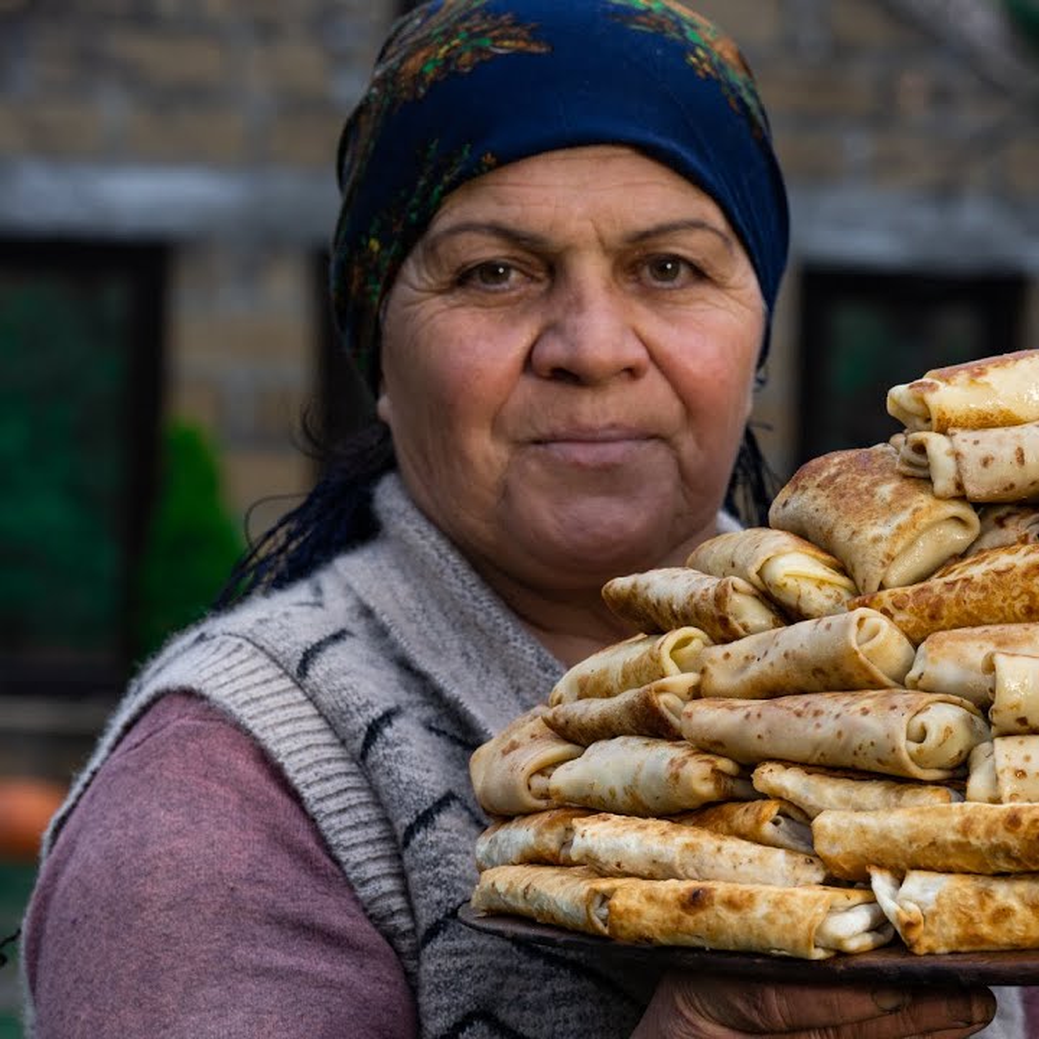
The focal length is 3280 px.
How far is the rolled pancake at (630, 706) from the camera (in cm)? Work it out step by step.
Endpoints: (545, 724), (699, 686)
Real size ≈ 5.1 cm
Apparent size = sqrt((699 - 545)^2 + (724 - 686)^2) = 159 px
Depth = focal length * real size / apparent size = 3280 * 5.1 / 159 = 105.2 cm
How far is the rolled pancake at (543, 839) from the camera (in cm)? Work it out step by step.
Endpoints: (477, 867), (596, 813)
Real size ≈ 4.2 cm
Apparent size = sqrt((596 - 477)^2 + (867 - 813)^2) = 131 px
Depth = focal length * real size / apparent size = 3280 * 4.2 / 131 = 105.2 cm
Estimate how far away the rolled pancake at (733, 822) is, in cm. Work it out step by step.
Endpoints: (671, 817), (813, 848)
Real size ≈ 4.5 cm
Apparent size = sqrt((813 - 671)^2 + (848 - 817)^2) = 145 px
Depth = focal length * real size / apparent size = 3280 * 4.5 / 145 = 101.8 cm
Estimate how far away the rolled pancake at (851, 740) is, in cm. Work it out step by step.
Endpoints: (683, 707), (988, 736)
Real size ≈ 9.3 cm
Apparent size = sqrt((988 - 683)^2 + (736 - 707)^2) = 306 px
Depth = focal length * real size / apparent size = 3280 * 9.3 / 306 = 99.7 cm
